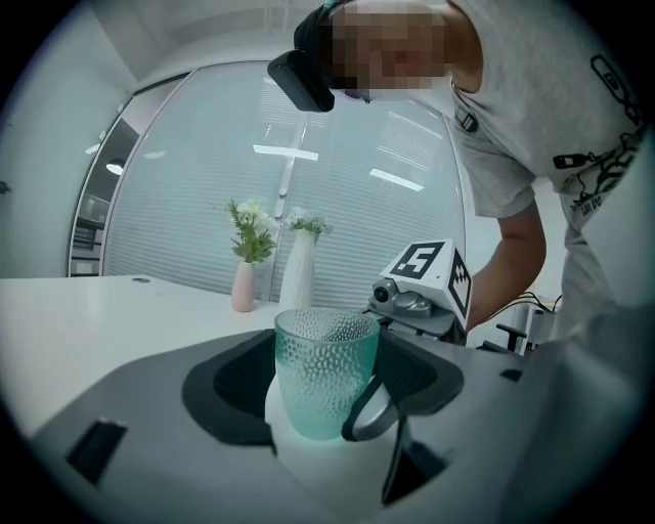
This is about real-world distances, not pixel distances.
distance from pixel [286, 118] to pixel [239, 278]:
0.839 m.
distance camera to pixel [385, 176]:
0.732 m.
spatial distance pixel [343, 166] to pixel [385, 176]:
0.232 m.
